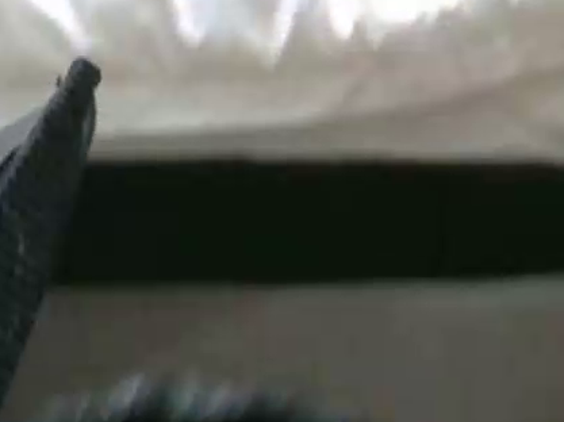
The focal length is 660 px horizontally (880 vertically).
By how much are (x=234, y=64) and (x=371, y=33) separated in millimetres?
160

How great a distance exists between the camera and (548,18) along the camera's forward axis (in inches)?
31.50

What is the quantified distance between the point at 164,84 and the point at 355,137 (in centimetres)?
23.6

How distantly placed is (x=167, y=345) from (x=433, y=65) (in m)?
0.435

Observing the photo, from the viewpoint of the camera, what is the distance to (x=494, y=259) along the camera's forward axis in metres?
0.934

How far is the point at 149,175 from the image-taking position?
0.803 meters

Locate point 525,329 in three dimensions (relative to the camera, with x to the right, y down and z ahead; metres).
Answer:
(0.344, 0.125, 0.925)

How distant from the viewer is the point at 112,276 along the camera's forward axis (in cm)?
83.0

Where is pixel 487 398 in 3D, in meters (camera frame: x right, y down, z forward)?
(0.288, 0.195, 0.928)

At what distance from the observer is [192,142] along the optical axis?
77.3 centimetres

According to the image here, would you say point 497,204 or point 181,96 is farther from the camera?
point 497,204

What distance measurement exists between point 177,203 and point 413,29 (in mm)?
325

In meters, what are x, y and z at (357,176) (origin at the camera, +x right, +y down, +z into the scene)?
(0.100, -0.035, 0.859)

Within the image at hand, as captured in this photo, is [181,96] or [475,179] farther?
[475,179]

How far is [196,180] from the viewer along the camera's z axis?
81.8 centimetres

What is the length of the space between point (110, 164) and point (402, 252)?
389 mm

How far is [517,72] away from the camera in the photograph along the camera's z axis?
81.4 cm

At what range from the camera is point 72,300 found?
2.874ft

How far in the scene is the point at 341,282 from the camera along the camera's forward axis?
2.921 ft
